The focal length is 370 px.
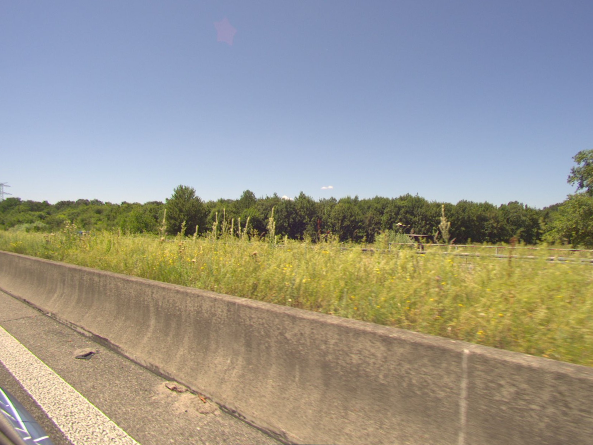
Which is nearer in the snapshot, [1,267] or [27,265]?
[27,265]

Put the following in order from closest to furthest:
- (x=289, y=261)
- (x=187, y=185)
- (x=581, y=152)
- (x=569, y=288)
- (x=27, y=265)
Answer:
(x=569, y=288), (x=289, y=261), (x=27, y=265), (x=581, y=152), (x=187, y=185)

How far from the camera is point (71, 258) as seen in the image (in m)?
7.35

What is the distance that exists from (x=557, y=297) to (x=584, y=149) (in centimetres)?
4391

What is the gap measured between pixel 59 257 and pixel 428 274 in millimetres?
7098

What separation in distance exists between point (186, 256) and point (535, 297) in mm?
5771

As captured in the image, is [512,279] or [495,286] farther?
[512,279]

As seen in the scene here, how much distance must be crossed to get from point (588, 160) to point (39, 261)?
45.9 m

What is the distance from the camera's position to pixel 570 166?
120ft

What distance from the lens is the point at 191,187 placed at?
78.7 m

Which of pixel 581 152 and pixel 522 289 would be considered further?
pixel 581 152

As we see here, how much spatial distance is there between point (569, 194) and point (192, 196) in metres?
64.3

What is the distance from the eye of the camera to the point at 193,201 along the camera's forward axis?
75.9 m

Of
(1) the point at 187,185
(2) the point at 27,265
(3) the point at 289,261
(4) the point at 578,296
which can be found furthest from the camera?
(1) the point at 187,185

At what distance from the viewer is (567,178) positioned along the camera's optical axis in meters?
37.4

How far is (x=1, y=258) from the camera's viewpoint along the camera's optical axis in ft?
32.2

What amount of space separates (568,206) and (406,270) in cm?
4353

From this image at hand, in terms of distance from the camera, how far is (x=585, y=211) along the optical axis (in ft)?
111

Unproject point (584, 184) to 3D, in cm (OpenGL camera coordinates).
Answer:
(2908, 372, -3665)

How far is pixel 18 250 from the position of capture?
944 centimetres

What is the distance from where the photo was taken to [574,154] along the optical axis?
1467 inches

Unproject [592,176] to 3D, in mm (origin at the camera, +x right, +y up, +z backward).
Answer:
(28943, 4347, -35558)

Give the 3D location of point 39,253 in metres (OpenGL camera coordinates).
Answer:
(-6.16, -0.71, -9.02)
